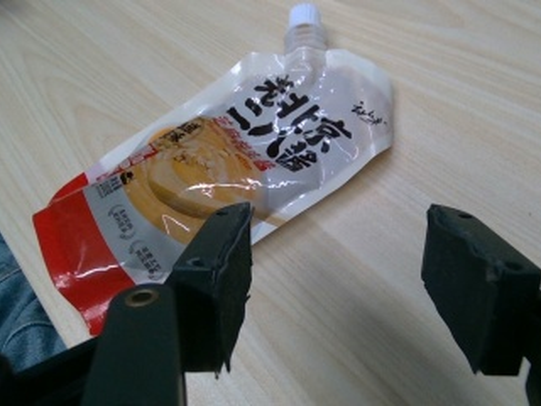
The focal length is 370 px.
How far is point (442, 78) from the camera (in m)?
0.176
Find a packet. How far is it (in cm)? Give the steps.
Location: (269, 139)
Edge pixels: (63, 294), (365, 59)
Size in pixels = sqrt((365 - 63)^2 + (294 - 59)^2) = 383 px
Actual size ≈ 16.2 cm
Depth = focal length * actual size / size in pixels = 370 * 16.2 / 383 = 15.7 cm
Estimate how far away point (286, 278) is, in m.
0.144
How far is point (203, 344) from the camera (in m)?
0.070
